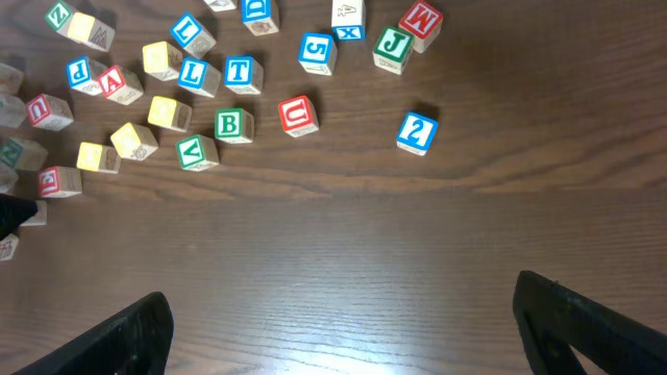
Q1. how far away is point (x=615, y=182) from the camera in this shot
[A] 88.2 cm [B] 30.1 cm [C] 51.5 cm [D] 17.6 cm
A1. [B]

Q2. I want to know how far point (x=359, y=220) is from the camera.
[A] 55.7 cm [B] 34.5 cm [C] 21.3 cm
A2. [B]

Q3. Does point (x=36, y=290) appear closer to the camera than point (x=646, y=170) in this picture?
[A] Yes [B] No
A3. [B]

Q4. From this vantage point, how far off is point (x=146, y=235)?
[A] 39.2 cm [B] 72.4 cm [C] 11.5 cm [D] 21.2 cm
A4. [A]

Q5. What's the z-distance of point (x=220, y=328) from the camera?
[A] 80.0 cm [B] 16.9 cm [C] 36.8 cm [D] 174.2 cm
A5. [C]

Q6. Give the depth of point (x=70, y=227) relative to the camera.
[A] 93.9 cm [B] 41.4 cm [C] 62.3 cm [D] 141.4 cm
A6. [B]

